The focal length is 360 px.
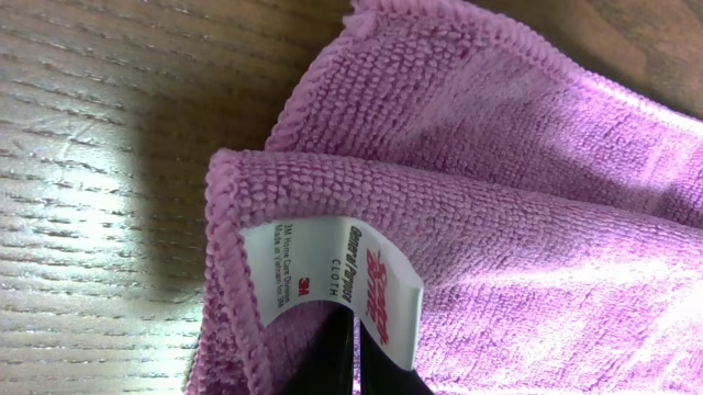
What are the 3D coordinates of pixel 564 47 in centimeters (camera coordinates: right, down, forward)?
(5.2, -3.8, 8.8)

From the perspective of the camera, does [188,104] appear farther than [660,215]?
No

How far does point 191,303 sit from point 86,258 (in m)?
0.024

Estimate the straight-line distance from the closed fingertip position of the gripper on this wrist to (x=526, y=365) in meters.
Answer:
0.068

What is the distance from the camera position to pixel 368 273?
68 millimetres

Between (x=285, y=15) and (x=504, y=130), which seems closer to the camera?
(x=285, y=15)

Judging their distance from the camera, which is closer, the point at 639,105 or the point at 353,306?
the point at 353,306

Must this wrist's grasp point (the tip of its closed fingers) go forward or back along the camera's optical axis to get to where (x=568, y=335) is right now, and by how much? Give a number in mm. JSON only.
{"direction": "forward", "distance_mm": 25}

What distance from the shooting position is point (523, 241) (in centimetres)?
8.8

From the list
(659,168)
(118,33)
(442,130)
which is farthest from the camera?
(659,168)

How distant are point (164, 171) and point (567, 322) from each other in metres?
0.127

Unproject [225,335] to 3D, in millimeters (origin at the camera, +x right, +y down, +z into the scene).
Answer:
(-26, 28, 72)

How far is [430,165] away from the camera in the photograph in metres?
0.086

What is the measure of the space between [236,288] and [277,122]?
0.114 feet

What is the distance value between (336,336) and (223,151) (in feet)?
0.142

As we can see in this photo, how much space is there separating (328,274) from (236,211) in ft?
0.083

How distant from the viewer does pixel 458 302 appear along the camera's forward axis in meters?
0.097

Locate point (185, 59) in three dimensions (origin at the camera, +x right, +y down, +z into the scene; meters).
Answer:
(-0.032, -0.026, 0.066)

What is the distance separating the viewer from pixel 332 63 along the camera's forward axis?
2.71 inches

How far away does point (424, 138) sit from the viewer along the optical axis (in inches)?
3.25

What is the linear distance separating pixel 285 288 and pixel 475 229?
0.045 metres

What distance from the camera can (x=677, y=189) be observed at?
11.7 centimetres

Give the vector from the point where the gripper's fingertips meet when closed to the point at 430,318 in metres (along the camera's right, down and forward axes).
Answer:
(0.022, -0.001, 0.002)

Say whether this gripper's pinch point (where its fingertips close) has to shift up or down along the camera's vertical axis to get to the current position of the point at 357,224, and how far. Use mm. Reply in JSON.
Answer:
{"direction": "up", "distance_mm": 29}

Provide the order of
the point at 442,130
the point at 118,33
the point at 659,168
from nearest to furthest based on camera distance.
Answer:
1. the point at 118,33
2. the point at 442,130
3. the point at 659,168

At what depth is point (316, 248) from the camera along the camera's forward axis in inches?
2.82

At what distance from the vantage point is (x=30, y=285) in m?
0.074
